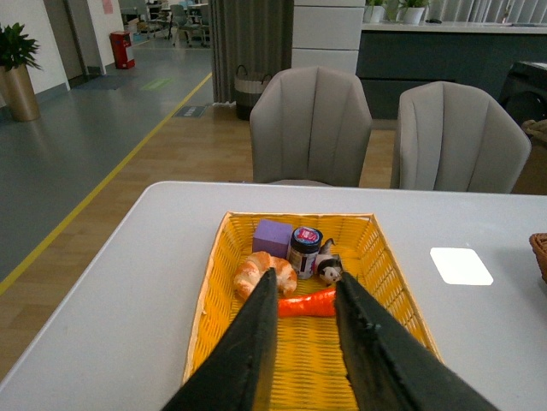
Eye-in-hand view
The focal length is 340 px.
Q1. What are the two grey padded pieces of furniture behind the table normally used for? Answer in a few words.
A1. Sitting on

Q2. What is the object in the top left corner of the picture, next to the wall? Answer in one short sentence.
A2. It is a green plant in a tall brown pot.

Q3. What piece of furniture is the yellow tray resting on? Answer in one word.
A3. Table

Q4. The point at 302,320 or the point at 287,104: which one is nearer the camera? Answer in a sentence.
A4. Of the point at 302,320 and the point at 287,104, the one in front from the camera's view is the point at 302,320.

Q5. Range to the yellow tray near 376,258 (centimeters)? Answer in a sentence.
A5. Seen from the camera, the yellow tray near 376,258 lies at a depth of 56.8 cm.

